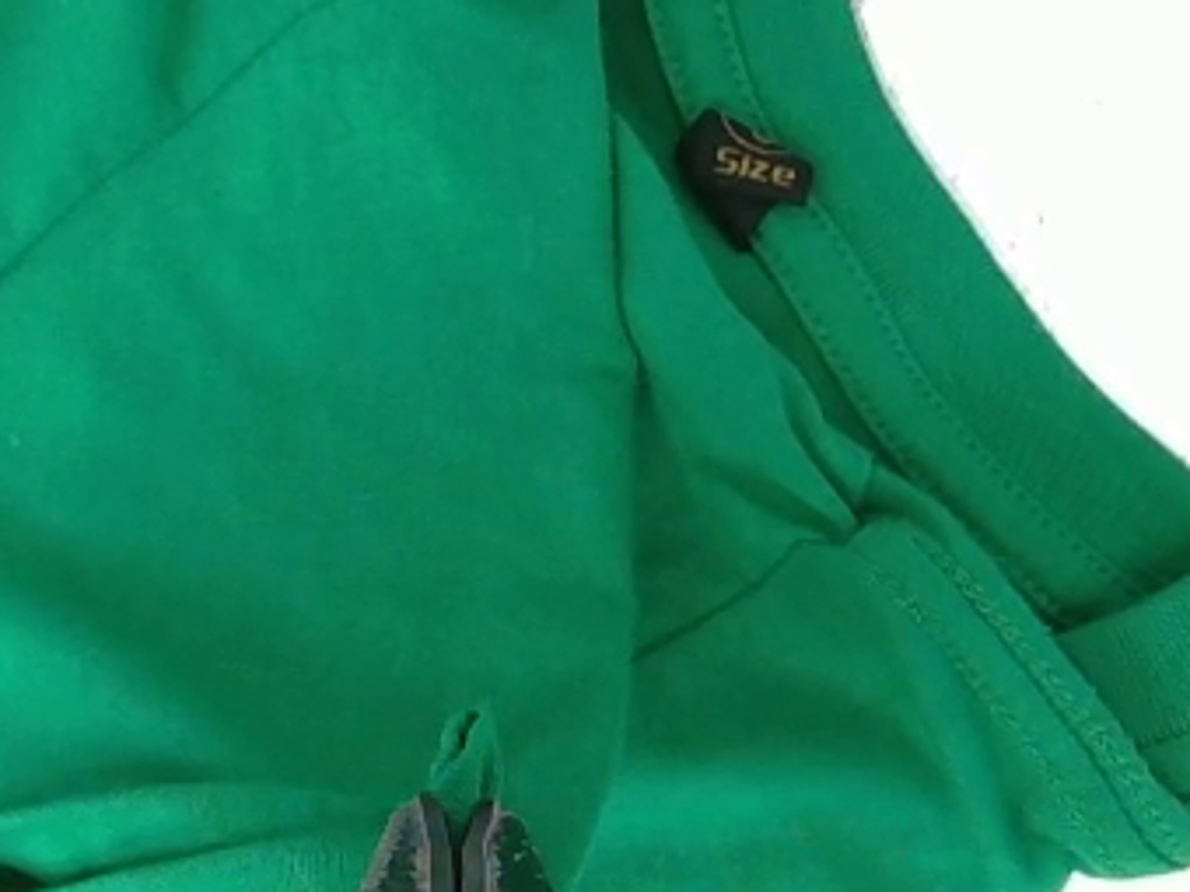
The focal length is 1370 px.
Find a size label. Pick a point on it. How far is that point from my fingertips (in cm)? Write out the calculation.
Where the fingertips would meet: at (462, 845), depth ≈ 14.9 cm
Size label: at (747, 166), depth ≈ 18.1 cm
Ahead = object depth - fingertip depth = 18.1 - 14.9 = 3.2 cm
Right of the fingertips ≈ 3.7 cm
Down from the fingertips ≈ -8.5 cm
Total distance = sqrt(ahead^2 + right^2 + down^2) = sqrt(3.2^2 + 3.7^2 + (-8.5)^2) = 9.8 cm
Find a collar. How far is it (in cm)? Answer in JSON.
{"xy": [960, 390], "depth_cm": 18.2}
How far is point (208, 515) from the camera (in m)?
0.212
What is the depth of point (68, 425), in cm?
21.5
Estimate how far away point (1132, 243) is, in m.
0.178
